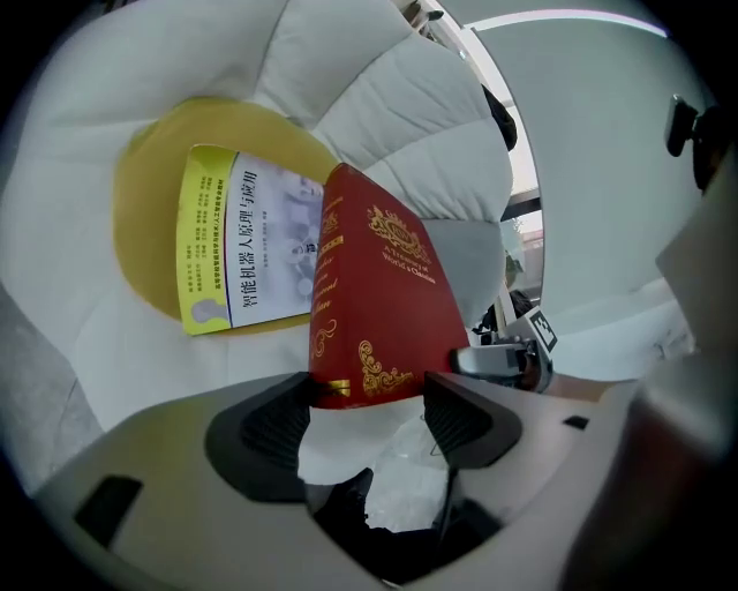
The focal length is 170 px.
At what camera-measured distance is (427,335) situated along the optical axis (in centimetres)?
12.3

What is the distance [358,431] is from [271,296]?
0.700 feet

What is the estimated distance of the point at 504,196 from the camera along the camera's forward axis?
31.3cm

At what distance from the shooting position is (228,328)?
14.6 cm

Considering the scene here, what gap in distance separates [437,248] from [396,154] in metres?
0.206

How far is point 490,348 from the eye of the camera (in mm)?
142

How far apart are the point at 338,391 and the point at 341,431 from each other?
17.1cm

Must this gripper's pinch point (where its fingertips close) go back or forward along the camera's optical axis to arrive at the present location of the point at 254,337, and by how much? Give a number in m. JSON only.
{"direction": "forward", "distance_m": 0.057}

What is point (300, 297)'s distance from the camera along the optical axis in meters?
0.207

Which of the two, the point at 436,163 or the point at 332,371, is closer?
the point at 332,371

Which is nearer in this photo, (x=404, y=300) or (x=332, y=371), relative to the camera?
(x=332, y=371)

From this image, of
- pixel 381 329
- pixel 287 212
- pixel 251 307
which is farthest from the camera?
pixel 287 212

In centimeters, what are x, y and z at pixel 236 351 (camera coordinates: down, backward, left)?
(6.3, -15.1, 13.8)

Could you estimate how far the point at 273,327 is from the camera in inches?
7.27

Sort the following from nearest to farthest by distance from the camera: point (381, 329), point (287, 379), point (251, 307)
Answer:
point (287, 379)
point (381, 329)
point (251, 307)

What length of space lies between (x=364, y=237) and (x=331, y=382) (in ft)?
0.284

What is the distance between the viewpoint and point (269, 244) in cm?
17.7

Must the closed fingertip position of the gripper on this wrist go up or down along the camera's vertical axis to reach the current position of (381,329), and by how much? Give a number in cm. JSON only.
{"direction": "up", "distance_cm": 3.2}

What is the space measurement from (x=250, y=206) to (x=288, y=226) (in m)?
0.050

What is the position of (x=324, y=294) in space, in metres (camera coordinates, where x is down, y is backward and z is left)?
(0.002, -0.099, 0.026)

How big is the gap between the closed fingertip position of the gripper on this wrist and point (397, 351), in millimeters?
17

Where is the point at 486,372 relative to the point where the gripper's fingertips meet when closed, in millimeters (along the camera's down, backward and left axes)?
(20, -23, -99)

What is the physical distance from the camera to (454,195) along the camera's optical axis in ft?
0.984

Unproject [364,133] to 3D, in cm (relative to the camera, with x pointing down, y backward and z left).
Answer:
(-29.9, -26.1, 0.7)

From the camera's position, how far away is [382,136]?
26.4cm

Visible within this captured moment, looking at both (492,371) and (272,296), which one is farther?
(272,296)

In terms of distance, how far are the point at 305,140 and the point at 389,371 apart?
1.199ft
